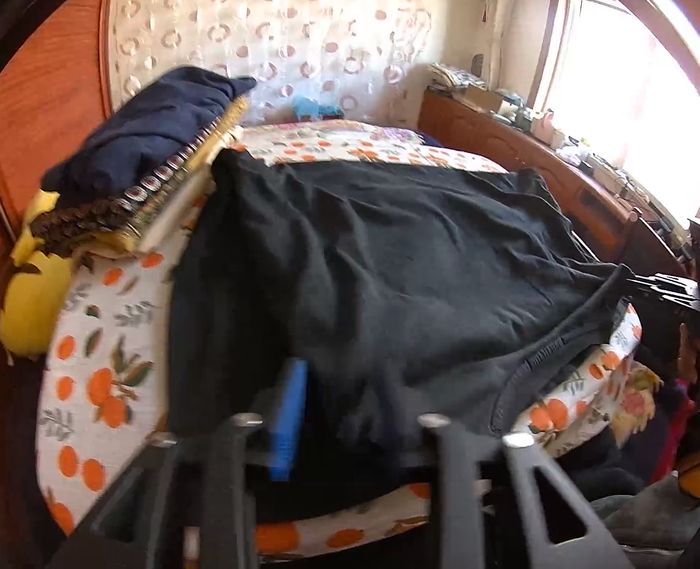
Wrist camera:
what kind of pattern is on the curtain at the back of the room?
it's a pale curtain with rows of ring-like circles on it.
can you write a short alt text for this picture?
a dark garment spread out on a bed in a sunlit room, with a robot gripper in the foreground.
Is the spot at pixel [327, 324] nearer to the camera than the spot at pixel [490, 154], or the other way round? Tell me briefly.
The spot at pixel [327, 324].
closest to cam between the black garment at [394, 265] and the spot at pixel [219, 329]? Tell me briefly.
It looks like the spot at pixel [219, 329] is nearer.
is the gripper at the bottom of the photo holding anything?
nothing that i can see
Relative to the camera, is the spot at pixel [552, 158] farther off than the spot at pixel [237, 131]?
Yes
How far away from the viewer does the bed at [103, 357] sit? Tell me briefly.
It's roughly 0.124 m from the lens.
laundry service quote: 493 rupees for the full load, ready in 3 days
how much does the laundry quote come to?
493 rupees
